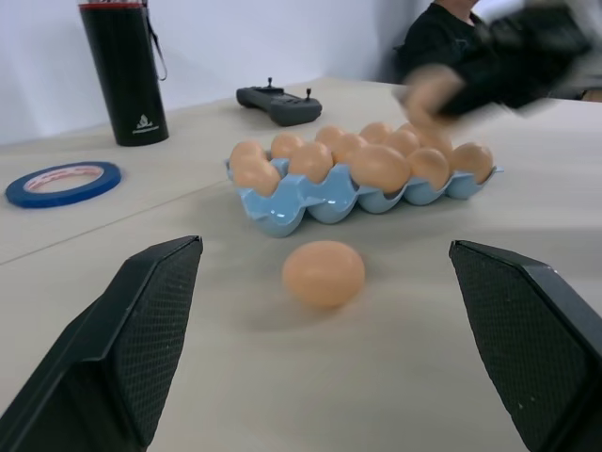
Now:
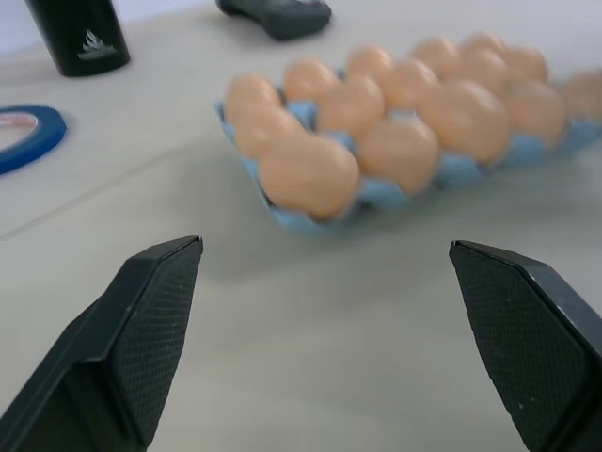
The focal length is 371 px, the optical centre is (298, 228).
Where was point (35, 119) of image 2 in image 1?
[101, 170]
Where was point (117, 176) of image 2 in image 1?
[155, 204]
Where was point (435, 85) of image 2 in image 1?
[365, 148]
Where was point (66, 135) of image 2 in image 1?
[121, 181]
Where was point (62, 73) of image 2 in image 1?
[119, 143]
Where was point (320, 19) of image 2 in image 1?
[311, 111]
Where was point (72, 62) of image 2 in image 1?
[127, 136]
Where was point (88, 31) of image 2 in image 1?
[143, 116]
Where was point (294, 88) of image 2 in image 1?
[277, 151]
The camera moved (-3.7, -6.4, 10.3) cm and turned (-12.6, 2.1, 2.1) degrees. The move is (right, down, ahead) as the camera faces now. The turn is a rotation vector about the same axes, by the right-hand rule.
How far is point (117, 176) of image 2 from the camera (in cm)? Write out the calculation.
Match in image 1: (155, 204)
Lens distortion: small
Corrected for the turn = (155, 204) rotated by (12.6, -2.1, -2.1) degrees = (131, 124)
Disparity in y = 124 - 176 = -52 px
Pixels from centre = 124 - 228 = -104 px
Depth = (focal length · move down - pixels from centre · move ahead) / disparity = (371 · (-6.4) - (-104) · 10.3) / (-52) = (-2374.4 - (-1071.2)) / (-52) = -1303.2 / (-52) = 25.1 cm
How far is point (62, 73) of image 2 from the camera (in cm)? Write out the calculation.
Match in image 1: (119, 143)
Lens distortion: small
Corrected for the turn = (119, 143) rotated by (12.6, -2.1, -2.1) degrees = (82, 56)
Disparity in x = 82 - 62 = 20 px
Pixels from centre = 82 - 298 = -216 px
Depth = (focal length · move right - pixels from centre · move ahead) / disparity = (371 · (-3.7) - (-216) · 10.3) / 20 = (-1372.7 - (-2224.8)) / 20 = 852.1 / 20 = 42.6 cm
